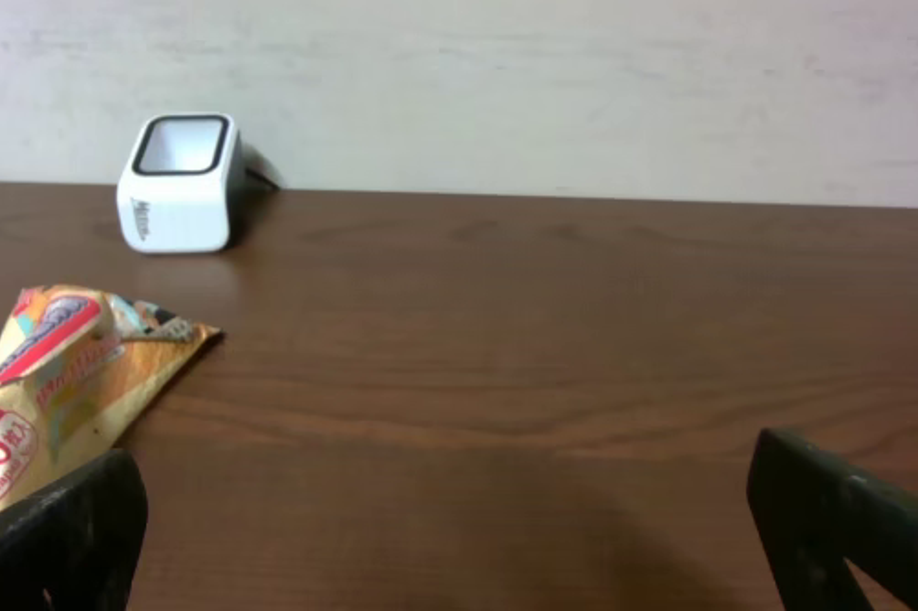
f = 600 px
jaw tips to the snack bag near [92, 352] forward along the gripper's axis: 19.1 centimeters
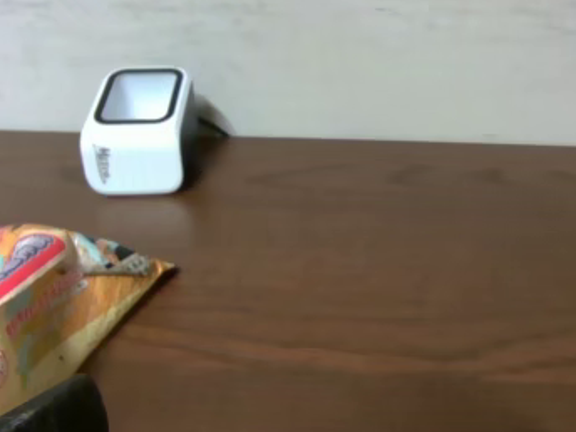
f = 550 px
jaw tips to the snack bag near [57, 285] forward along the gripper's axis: 19.1 centimeters
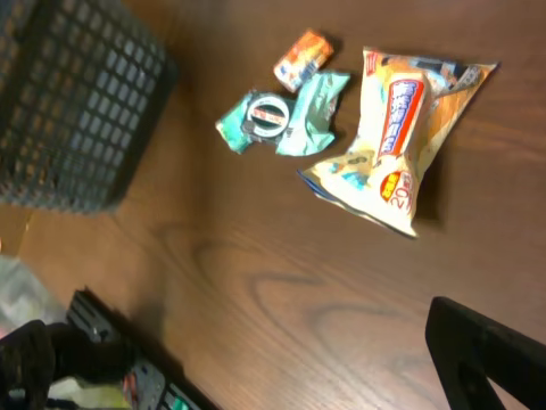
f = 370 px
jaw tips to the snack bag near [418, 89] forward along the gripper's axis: 29.4 centimeters
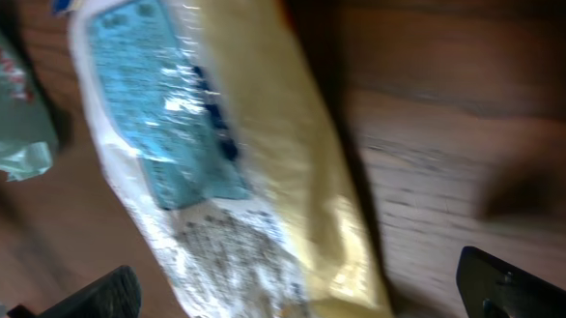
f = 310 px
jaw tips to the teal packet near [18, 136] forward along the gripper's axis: 11.3 centimeters
